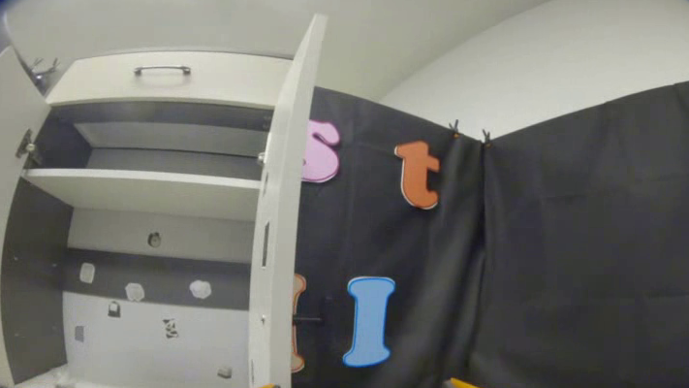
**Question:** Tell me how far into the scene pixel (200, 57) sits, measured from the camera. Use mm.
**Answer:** approximately 485 mm

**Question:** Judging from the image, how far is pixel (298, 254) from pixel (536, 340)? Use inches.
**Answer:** approximately 29.5 in

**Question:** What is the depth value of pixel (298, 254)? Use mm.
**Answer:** approximately 831 mm

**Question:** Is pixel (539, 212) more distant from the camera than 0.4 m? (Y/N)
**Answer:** Y

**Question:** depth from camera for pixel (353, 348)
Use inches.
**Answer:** approximately 31.2 in

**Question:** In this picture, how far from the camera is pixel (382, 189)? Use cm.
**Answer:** approximately 95.9 cm

